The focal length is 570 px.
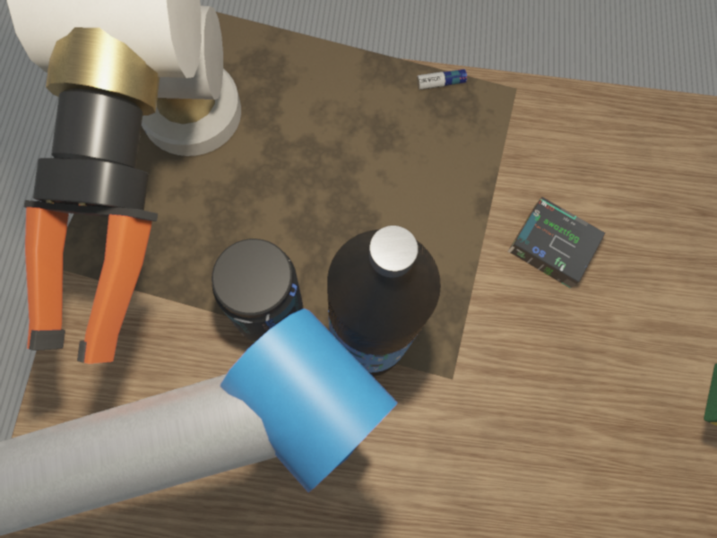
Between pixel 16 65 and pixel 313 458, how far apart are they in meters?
1.969

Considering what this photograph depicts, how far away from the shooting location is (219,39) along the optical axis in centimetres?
64.8

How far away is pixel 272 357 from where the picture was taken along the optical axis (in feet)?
1.043

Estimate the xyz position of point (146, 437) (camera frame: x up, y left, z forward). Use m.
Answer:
(-0.097, 0.123, 0.328)

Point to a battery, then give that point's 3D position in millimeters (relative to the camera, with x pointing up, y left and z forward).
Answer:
(441, 79), at (250, -110, 750)

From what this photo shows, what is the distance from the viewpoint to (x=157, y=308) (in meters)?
0.660

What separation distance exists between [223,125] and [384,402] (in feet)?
1.589

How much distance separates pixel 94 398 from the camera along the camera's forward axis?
627 mm

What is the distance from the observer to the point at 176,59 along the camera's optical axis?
40.5 centimetres

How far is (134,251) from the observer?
1.312 feet

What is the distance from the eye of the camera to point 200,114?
689 millimetres

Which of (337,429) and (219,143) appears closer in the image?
(337,429)

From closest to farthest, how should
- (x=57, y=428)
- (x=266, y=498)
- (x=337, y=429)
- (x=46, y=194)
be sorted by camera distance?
(x=337, y=429)
(x=57, y=428)
(x=46, y=194)
(x=266, y=498)

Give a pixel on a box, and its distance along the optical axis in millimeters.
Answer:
[557,242], 674 millimeters

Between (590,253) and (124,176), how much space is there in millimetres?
519

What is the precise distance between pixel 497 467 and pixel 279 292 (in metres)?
0.313

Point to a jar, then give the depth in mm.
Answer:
(255, 286), 527 mm

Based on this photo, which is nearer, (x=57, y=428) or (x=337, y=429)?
(x=337, y=429)

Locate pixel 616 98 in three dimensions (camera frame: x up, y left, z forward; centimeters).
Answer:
(23.2, -35.0, 77.2)

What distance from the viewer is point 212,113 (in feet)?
2.299

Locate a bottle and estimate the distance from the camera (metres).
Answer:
(381,295), 0.391 metres
